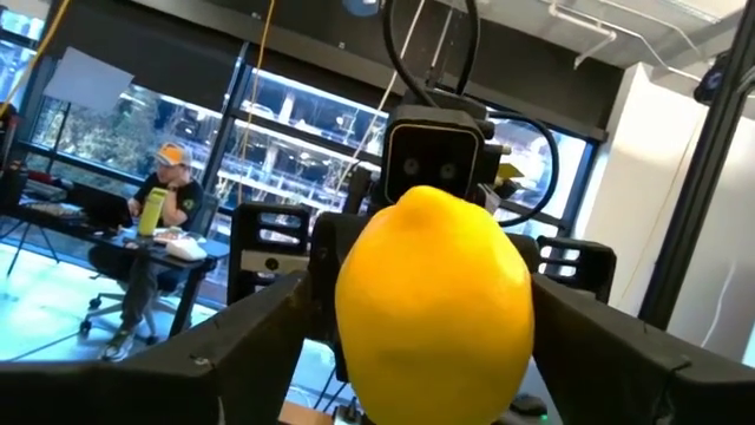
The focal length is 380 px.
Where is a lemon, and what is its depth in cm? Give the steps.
Location: (433, 295)
Edge pixels: (336, 305), (531, 305)
Apparent size = 531 - 336 = 195 px
Real size ~ 4.7 cm
Depth = focal length * real size / apparent size = 380 * 4.7 / 195 = 9.2 cm
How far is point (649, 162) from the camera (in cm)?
293.2
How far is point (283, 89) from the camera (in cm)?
301.5
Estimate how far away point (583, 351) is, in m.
0.08
